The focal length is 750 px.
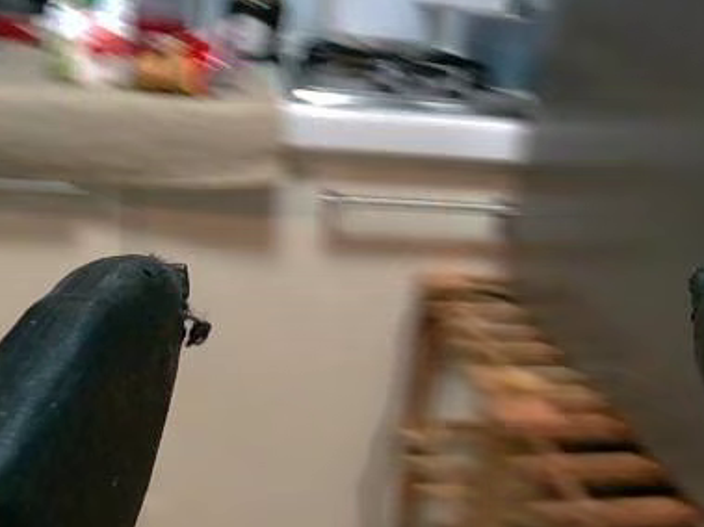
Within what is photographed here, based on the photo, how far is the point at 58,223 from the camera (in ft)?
2.195

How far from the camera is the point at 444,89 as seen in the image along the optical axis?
759 millimetres

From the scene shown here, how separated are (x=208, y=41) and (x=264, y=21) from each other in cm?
38.0

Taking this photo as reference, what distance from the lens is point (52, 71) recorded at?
671 mm

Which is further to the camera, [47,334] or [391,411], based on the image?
[391,411]

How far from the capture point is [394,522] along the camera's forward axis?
2.782 feet

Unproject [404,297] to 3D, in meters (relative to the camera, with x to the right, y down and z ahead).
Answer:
(0.051, 0.033, 0.747)

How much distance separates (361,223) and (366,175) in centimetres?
4.7

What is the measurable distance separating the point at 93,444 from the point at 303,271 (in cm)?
64.7

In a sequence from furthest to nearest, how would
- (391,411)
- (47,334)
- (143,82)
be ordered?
(391,411) → (143,82) → (47,334)

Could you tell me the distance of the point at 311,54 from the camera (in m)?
0.928

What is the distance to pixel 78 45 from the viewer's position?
66.5 centimetres

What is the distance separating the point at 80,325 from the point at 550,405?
494 mm

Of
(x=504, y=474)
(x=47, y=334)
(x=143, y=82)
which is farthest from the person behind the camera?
(x=143, y=82)

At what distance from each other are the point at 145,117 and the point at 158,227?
0.104 meters

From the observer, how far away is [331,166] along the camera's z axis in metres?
0.685

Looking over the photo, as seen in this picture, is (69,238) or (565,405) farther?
(69,238)

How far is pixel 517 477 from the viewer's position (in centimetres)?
50.3

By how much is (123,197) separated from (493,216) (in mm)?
342

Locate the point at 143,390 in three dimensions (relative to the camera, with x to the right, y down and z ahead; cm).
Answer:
(-2.3, 1.4, 8.8)

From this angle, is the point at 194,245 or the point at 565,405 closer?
the point at 565,405

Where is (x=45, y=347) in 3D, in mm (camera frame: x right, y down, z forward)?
(-28, 8, 72)

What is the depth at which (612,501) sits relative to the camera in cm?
43.9
